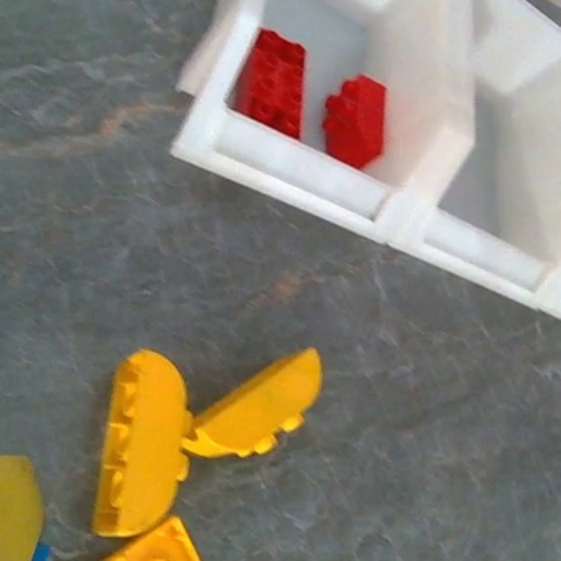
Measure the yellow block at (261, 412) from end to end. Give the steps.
Actual size ≈ 5.9 cm
Edge pixels: (203, 454), (320, 371)
Apparent size = √((320 − 203)² + (454 − 371)²) = 143 px
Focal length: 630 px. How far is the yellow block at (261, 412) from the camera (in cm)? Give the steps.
Distance from the camera = focal length × actual size ÷ apparent size = 630 × 5.9 ÷ 143 = 26.0 cm
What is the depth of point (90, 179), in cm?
27.6
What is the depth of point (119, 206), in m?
0.280
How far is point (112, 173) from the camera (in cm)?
28.4
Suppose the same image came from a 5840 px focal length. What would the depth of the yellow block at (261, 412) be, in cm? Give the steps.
Distance from the camera = focal length × actual size ÷ apparent size = 5840 × 5.9 ÷ 143 = 241.0 cm
